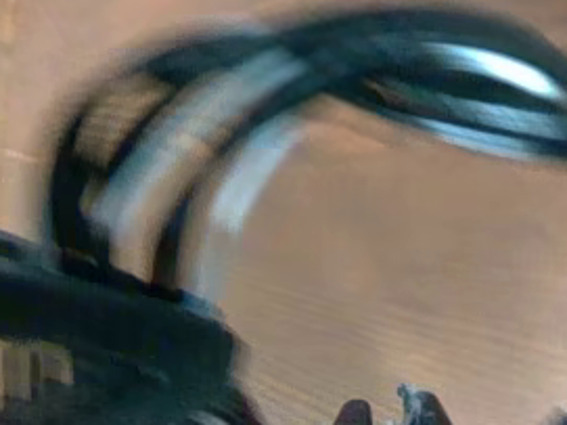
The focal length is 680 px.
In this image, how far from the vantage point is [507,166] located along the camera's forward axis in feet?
0.897

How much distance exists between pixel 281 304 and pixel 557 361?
18.0cm

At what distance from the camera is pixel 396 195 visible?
0.325 m

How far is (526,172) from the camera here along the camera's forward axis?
0.871ft

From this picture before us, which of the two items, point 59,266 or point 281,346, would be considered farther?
point 281,346

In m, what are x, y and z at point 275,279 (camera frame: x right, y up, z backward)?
(-0.003, -0.039, -0.402)

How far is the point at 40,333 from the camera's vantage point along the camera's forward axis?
0.115 m

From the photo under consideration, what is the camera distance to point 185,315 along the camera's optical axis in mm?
128

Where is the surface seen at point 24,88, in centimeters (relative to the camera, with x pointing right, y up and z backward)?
(-29.0, 14.0, -81.5)

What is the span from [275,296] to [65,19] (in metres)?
0.447

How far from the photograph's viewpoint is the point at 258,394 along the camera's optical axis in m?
0.410

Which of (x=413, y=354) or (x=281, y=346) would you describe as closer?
(x=413, y=354)

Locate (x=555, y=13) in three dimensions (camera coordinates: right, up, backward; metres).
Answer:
(0.108, 0.079, -0.259)

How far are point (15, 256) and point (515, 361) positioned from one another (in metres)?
0.203

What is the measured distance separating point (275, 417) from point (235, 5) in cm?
26.3

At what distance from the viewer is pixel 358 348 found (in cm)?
34.0

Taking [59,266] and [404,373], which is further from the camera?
[404,373]

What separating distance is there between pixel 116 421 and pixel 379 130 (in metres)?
0.241

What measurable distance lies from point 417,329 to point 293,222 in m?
0.109

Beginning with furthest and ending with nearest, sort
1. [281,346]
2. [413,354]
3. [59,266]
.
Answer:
[281,346], [413,354], [59,266]

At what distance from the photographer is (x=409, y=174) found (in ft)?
1.048

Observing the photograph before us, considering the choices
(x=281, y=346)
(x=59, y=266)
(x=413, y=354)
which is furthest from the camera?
(x=281, y=346)

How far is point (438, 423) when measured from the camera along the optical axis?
8.0cm
